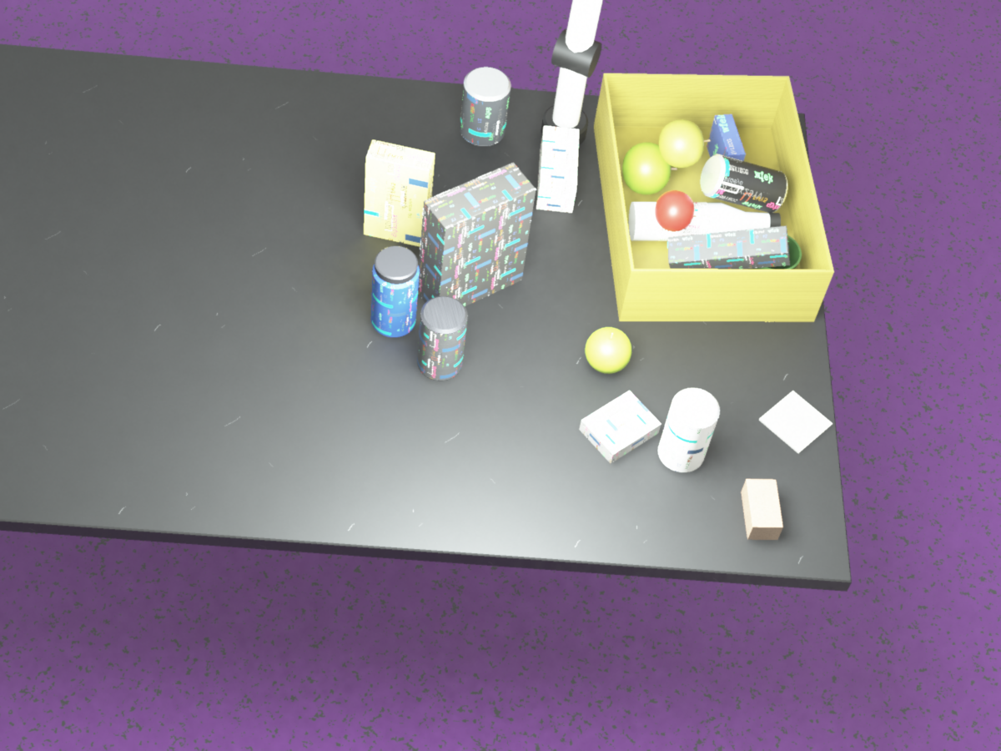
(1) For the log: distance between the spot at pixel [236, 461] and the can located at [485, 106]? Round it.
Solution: Around 2 feet.
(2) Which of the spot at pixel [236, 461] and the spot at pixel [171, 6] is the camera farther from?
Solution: The spot at pixel [171, 6].
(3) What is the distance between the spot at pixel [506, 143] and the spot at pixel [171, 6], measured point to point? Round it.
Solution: Around 5 feet.
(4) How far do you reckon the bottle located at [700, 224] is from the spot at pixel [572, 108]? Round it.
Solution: Around 1 foot.
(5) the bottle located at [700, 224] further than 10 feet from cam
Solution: No.
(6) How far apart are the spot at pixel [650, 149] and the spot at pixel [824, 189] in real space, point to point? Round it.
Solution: Around 4 feet.
